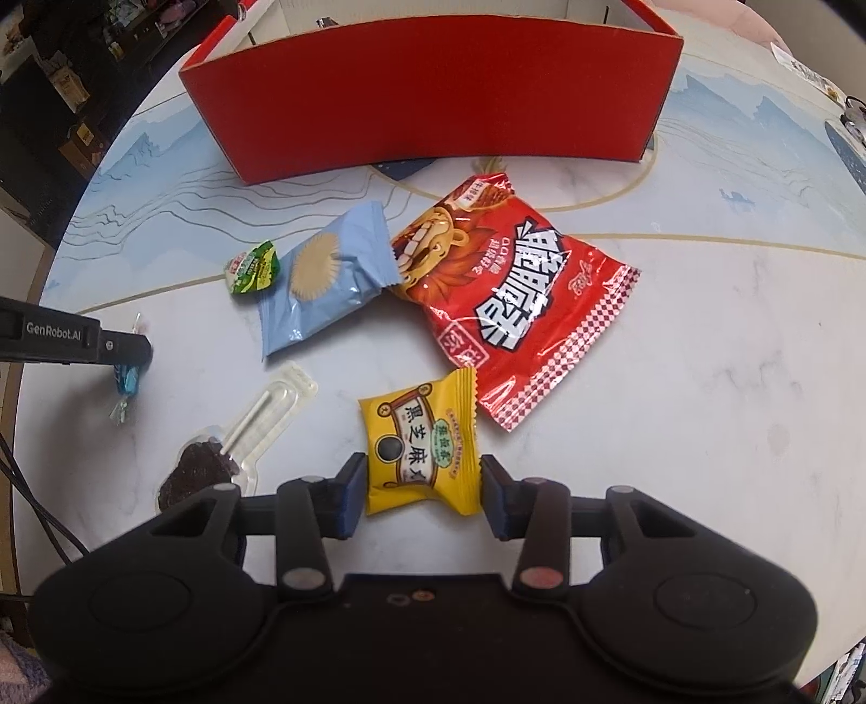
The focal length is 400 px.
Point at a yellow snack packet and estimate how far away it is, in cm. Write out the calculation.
Position in the image: (420, 444)
Edge pixels: (368, 445), (477, 441)
Apparent size = sqrt((477 - 368)^2 + (445 - 441)^2) = 109 px
True size: about 4.0 cm
Distance = focal length * true size / apparent size = 400 * 4.0 / 109 = 14.7 cm
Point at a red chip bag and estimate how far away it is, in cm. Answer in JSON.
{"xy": [514, 287], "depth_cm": 17.5}
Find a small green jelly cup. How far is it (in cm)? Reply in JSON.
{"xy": [254, 269], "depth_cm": 20.0}
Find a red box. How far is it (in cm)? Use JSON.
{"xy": [433, 91], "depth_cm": 18.3}
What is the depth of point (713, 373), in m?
0.18
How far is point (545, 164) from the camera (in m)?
0.23
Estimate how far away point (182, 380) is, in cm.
20.3
